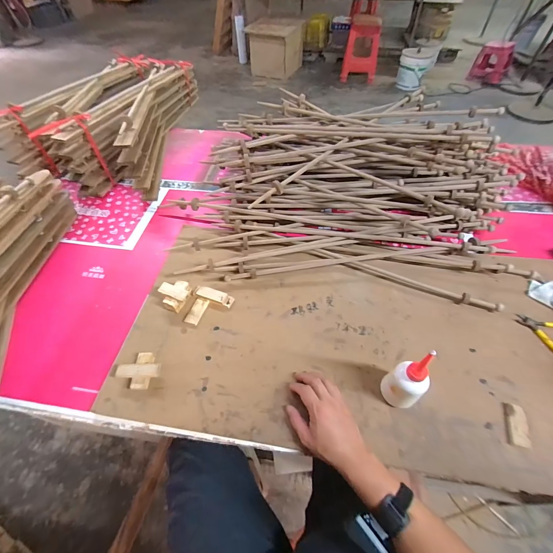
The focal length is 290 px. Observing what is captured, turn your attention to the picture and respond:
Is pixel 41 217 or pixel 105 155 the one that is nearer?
pixel 41 217

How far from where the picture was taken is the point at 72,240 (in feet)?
2.603

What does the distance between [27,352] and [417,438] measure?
77.6 cm

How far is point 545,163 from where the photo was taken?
92.7 cm

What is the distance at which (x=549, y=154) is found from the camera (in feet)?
3.097

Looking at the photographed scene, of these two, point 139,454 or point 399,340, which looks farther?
point 139,454

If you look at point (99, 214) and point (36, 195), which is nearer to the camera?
point (36, 195)

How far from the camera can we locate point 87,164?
85.2 cm

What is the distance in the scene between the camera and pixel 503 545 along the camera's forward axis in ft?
2.669

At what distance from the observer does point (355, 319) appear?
632 millimetres

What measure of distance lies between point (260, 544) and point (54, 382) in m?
0.487

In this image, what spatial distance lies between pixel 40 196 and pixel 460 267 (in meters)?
1.039

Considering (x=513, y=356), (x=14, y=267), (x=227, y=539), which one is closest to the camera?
(x=227, y=539)

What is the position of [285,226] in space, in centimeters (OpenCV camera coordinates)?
(2.4, -13.5, 77.4)

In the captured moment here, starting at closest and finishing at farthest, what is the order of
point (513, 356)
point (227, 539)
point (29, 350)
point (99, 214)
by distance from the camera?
point (227, 539)
point (513, 356)
point (29, 350)
point (99, 214)

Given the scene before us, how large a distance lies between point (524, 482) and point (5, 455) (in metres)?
1.450

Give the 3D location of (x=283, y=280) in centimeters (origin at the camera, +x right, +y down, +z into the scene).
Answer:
(1.8, 1.0, 69.5)

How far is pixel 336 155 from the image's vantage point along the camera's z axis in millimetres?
751

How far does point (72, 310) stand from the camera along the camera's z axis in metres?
0.664

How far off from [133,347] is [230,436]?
0.273m

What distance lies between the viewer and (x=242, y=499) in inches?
21.07

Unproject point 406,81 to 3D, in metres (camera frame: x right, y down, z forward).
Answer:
(1.034, -1.550, 2.291)

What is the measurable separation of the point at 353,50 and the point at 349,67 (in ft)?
0.364
